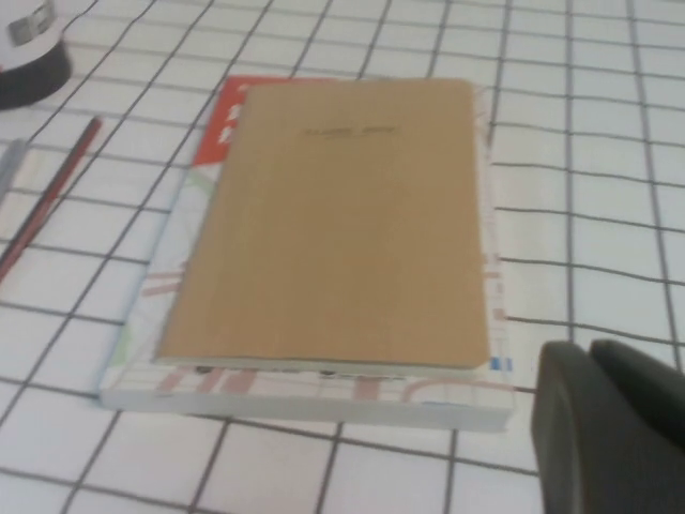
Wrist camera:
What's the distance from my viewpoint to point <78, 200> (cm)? Approximately 39.0cm
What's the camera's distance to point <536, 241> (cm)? Approximately 35.7cm
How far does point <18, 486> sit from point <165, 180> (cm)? Approximately 19.8cm
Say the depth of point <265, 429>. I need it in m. Approximately 0.281m
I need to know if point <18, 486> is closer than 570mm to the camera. Yep
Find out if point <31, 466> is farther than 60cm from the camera Nope
